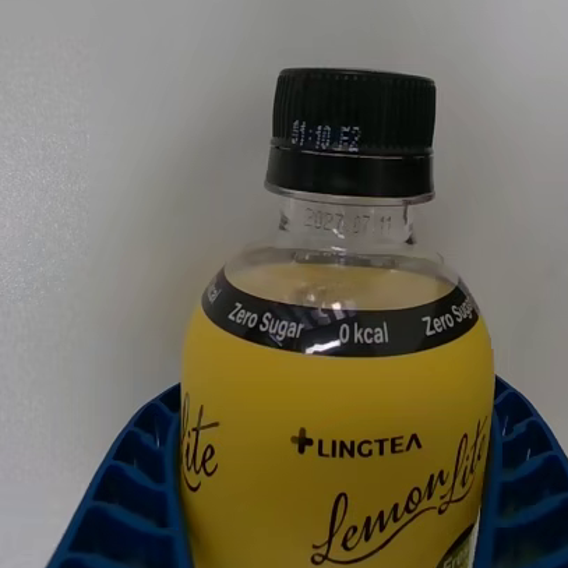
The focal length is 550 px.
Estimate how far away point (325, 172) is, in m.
0.105
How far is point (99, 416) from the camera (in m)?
0.136
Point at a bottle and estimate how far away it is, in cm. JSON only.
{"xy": [335, 412], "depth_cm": 9.6}
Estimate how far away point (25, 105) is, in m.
0.119
